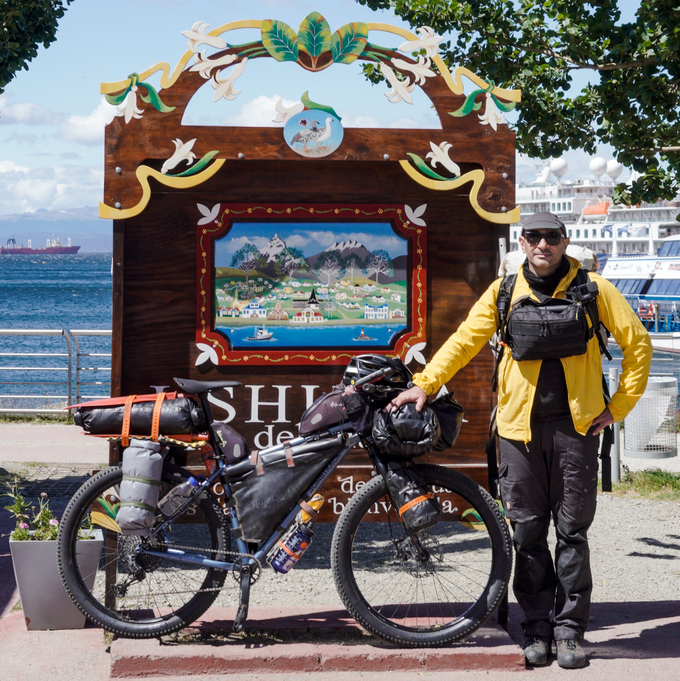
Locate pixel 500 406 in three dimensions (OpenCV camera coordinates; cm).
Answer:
(76, 31, 395)

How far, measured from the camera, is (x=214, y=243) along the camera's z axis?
4.94 m

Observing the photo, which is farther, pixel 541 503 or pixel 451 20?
pixel 451 20

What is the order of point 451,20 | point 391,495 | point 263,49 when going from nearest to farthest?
point 391,495, point 263,49, point 451,20

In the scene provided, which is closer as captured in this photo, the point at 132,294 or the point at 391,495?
the point at 391,495

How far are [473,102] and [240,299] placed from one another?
1783 mm

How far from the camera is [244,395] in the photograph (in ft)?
16.5

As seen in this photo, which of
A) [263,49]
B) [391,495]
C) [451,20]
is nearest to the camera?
[391,495]

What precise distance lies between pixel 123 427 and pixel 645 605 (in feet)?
10.0

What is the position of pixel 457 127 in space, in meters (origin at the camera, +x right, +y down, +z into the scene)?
(0.68, -1.23, 4.78)

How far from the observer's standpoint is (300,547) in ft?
12.6

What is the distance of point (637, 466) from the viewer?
898cm

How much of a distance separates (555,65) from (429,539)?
6.79 metres

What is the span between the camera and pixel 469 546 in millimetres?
5465

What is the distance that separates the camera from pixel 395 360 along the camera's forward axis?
12.6ft

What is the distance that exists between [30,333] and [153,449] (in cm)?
833

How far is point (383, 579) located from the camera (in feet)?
14.3

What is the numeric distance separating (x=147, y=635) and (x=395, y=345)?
7.16 ft

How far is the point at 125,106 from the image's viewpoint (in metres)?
4.58

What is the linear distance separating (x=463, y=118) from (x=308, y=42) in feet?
3.21

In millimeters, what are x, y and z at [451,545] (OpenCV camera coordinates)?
(737, 1358, 5484)

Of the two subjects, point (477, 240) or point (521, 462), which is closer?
point (521, 462)

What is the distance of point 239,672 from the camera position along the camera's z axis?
371 cm
